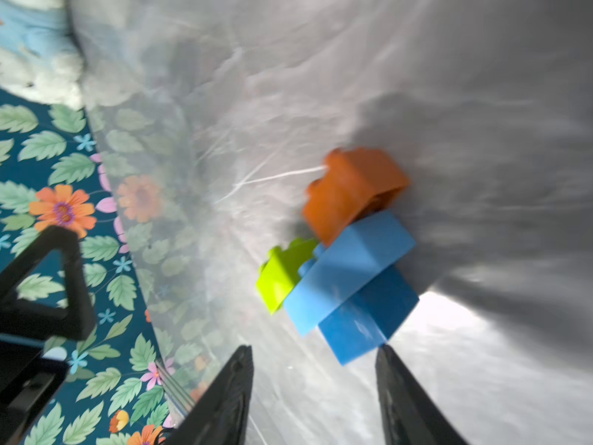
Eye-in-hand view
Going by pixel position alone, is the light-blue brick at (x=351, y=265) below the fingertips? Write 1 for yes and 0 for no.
0
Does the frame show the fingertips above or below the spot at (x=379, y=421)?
above
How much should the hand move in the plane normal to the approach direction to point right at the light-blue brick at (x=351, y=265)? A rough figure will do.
16 mm right, 32 mm up
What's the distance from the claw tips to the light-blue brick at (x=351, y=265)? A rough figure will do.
38 mm
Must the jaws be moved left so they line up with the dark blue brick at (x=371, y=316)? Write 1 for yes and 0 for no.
0
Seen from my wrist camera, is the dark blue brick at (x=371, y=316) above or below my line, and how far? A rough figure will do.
16 mm up
